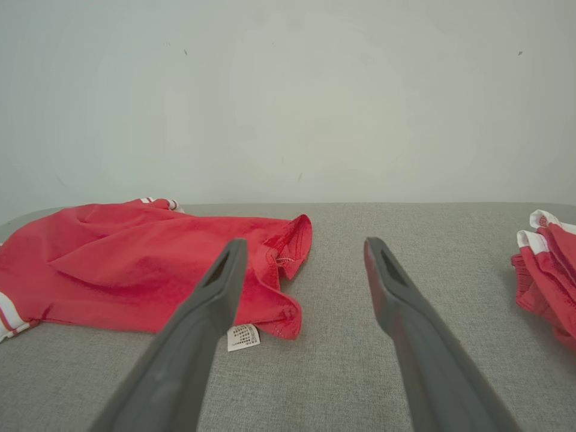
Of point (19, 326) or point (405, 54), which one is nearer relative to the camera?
point (19, 326)

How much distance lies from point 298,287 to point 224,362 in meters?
0.09

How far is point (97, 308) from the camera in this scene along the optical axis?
27.1 cm

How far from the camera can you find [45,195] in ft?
2.44

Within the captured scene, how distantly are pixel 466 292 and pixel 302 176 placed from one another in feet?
1.30

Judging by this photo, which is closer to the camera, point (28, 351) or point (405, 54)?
point (28, 351)

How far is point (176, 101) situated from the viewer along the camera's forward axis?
1.878ft

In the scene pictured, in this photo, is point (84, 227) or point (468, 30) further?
point (468, 30)

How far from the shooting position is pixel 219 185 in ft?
2.09

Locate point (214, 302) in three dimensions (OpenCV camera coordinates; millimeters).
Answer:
(-20, 24, 82)

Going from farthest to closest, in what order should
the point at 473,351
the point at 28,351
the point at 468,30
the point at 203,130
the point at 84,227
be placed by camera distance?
the point at 203,130, the point at 468,30, the point at 84,227, the point at 28,351, the point at 473,351

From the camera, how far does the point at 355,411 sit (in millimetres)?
184

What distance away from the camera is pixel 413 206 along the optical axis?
42.5 centimetres

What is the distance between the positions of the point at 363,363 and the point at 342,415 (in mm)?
38

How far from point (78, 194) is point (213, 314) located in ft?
2.61

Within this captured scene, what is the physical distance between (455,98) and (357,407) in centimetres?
49.7

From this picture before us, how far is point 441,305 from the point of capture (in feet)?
0.80

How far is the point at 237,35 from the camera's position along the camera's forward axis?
50.0 cm

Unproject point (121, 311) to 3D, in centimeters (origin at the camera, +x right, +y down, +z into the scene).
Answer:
(-14.3, 8.3, 26.4)

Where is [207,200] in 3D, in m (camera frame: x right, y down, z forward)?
(-0.174, -0.034, 0.660)

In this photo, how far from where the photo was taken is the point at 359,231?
35.8cm

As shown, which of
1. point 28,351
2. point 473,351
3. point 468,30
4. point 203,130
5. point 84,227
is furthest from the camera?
point 203,130

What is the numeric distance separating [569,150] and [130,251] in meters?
0.69
